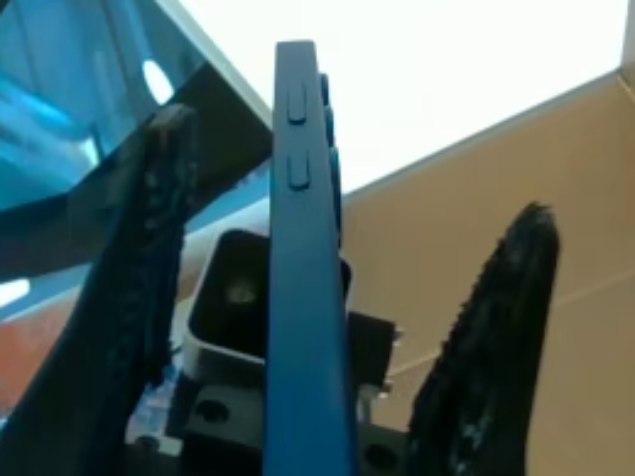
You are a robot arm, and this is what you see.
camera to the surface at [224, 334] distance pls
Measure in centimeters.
21.4 cm
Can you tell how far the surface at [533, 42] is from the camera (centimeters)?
80.7 cm
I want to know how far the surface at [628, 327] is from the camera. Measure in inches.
33.5 in
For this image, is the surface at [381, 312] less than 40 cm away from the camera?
no
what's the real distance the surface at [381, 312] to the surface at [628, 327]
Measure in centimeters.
26.9 cm
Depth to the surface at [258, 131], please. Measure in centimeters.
87.7 cm
